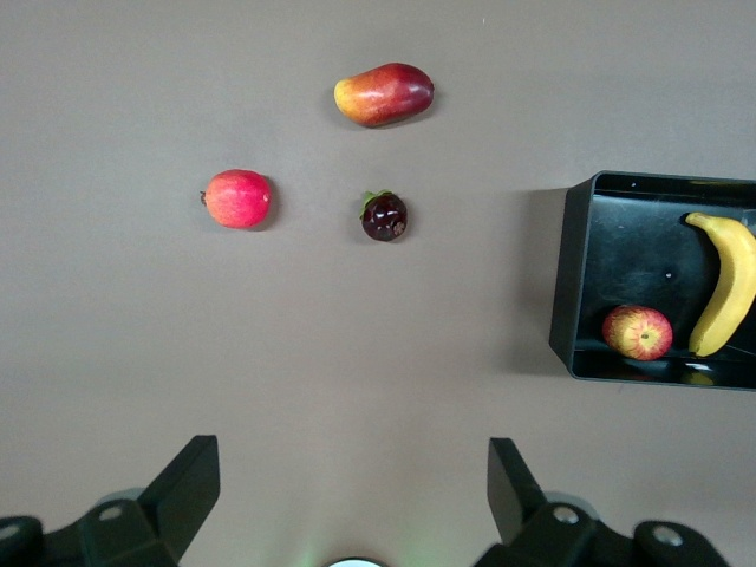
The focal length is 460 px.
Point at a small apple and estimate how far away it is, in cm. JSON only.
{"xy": [636, 330], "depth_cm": 56.4}
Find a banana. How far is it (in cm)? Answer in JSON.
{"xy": [734, 241], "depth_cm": 57.3}
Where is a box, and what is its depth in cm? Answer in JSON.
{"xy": [629, 251], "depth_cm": 61.5}
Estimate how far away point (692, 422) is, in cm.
64.7
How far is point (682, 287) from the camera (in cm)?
61.9
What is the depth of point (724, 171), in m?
0.596
